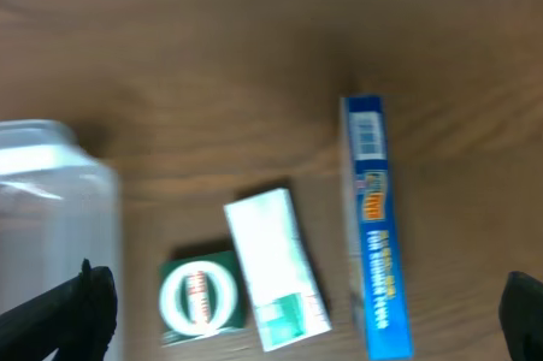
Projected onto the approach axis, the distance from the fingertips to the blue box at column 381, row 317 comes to 103 mm.
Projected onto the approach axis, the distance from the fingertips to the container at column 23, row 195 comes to 232 mm.
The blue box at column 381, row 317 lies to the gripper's right.
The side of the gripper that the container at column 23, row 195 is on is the left.
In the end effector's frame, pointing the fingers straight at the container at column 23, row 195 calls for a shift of 259 mm left and 106 mm down.
